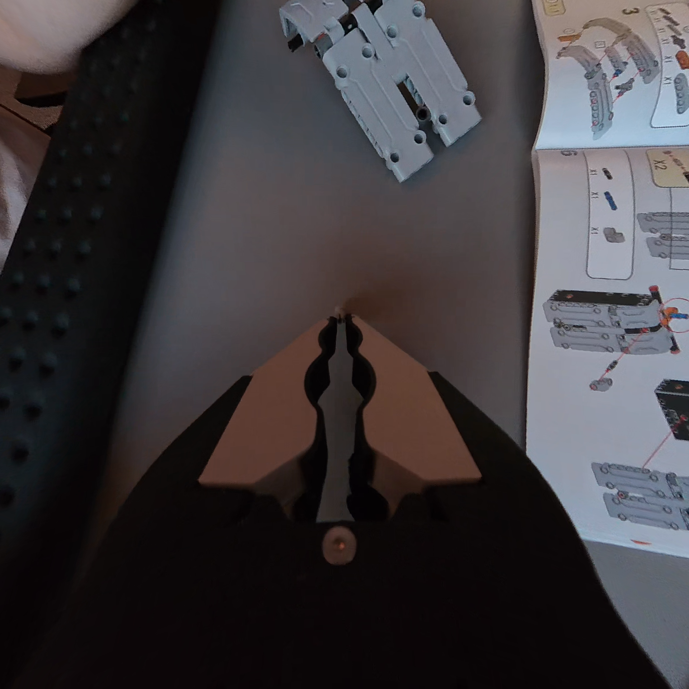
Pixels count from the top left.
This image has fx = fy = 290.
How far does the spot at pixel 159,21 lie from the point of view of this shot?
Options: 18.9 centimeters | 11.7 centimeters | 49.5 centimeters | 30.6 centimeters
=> 18.9 centimeters
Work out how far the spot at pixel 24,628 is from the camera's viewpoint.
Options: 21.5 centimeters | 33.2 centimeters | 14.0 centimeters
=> 14.0 centimeters
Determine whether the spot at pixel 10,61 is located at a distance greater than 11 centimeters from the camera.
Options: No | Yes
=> Yes
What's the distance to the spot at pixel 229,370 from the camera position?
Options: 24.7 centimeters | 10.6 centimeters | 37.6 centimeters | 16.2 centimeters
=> 16.2 centimeters
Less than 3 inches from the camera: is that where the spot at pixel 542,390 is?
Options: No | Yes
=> No
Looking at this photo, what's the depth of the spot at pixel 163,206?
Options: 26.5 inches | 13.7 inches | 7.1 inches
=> 7.1 inches
